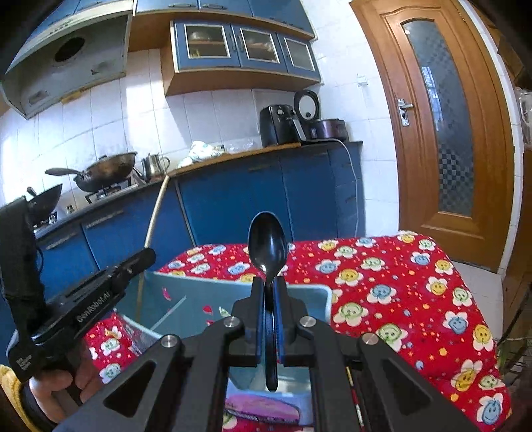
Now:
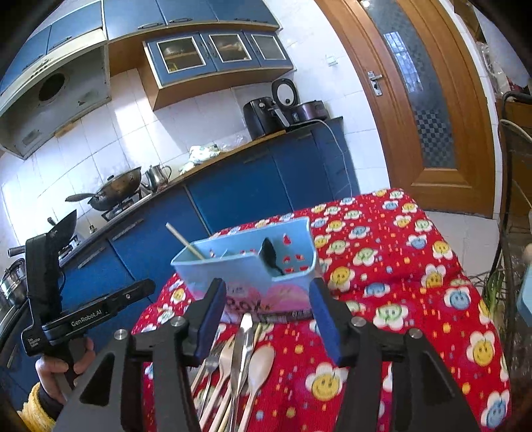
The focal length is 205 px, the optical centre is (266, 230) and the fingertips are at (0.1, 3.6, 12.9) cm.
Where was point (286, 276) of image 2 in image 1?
[268, 394]
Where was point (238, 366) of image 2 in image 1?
out of view
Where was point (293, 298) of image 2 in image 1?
[273, 409]
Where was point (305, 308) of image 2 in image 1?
[289, 418]
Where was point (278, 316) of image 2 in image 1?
[245, 414]
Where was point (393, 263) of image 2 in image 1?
[426, 355]
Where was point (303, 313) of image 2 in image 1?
[283, 420]
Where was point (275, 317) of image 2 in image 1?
[240, 413]
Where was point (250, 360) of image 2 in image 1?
out of view
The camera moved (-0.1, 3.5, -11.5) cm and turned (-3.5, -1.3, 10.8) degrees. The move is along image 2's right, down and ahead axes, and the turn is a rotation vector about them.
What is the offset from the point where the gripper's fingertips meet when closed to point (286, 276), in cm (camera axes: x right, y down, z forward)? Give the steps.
Match in image 1: (268, 394)
Lens distortion: too large to triangulate
Depth by eye: about 20.9 cm
Right of the camera = (x - centre x) * depth / focal length = (286 - 266) * 20.9 / 205 = 2.0 cm
Down from the camera = (y - centre y) * depth / focal length = (276 - 230) * 20.9 / 205 = 4.7 cm
From the fingertips = (right, down, depth) - fingertips = (2.0, 4.7, 20.9) - (0.1, 3.6, 12.9) = (1.9, 1.1, 8.0) cm
Would closing now pinch that exact spot? no
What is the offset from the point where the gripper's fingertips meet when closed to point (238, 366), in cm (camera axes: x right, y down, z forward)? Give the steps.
Match in image 1: out of view, so can't triangulate
Depth by eye: about 18.7 cm
Right of the camera: about -3.1 cm
Down from the camera: about 14.9 cm
From the fingertips = (right, down, depth) - fingertips = (-3.1, 14.9, 18.7) - (0.1, 3.6, 12.9) = (-3.2, 11.3, 5.8) cm
Would closing now pinch that exact spot? no
